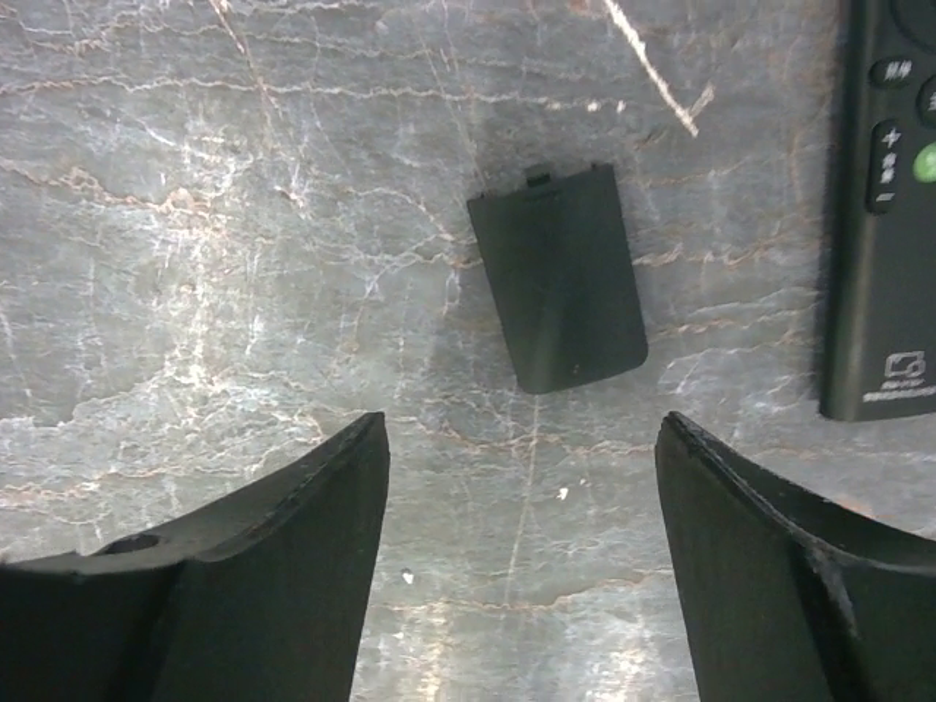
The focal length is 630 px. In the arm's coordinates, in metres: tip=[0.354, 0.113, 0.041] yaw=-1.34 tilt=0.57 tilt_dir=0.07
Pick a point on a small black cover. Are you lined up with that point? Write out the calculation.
Small black cover: at (552, 234)
Going straight down, the gripper lands at: (513, 382)
Gap right in the image: about 0.011 m
Gap up in the image: about 0.041 m
Image right, in the arm's axes = (cos(yaw), sin(yaw)) = (cos(-1.34), sin(-1.34)) = (0.229, -0.973)
Image up, in the arm's axes = (-sin(yaw), cos(yaw)) = (0.973, 0.229)
Move = gap right * image right + gap up * image up = 0.011 * (0.229, -0.973) + 0.041 * (0.973, 0.229) = (0.042, -0.001) m
Goal = tip + move = (0.354, 0.113) + (0.042, -0.001) = (0.396, 0.112) m
Length of the move = sqrt(0.042^2 + (-0.001)^2) = 0.042 m
Lined up (within 0.02 m)? 0.042 >= 0.02, so no
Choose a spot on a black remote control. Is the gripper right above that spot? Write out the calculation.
Black remote control: at (926, 44)
Going straight down, the gripper lands at: (513, 382)
Gap right in the image: about 0.097 m
Gap up in the image: about 0.085 m
Image right, in the arm's axes = (cos(yaw), sin(yaw)) = (cos(-1.34), sin(-1.34)) = (0.229, -0.973)
Image up, in the arm's axes = (-sin(yaw), cos(yaw)) = (0.973, 0.229)
Move = gap right * image right + gap up * image up = 0.097 * (0.229, -0.973) + 0.085 * (0.973, 0.229) = (0.105, -0.075) m
Goal = tip + move = (0.354, 0.113) + (0.105, -0.075) = (0.459, 0.038) m
Length of the move = sqrt(0.105^2 + (-0.075)^2) = 0.129 m
Lined up (within 0.02 m)? 0.129 >= 0.02, so no
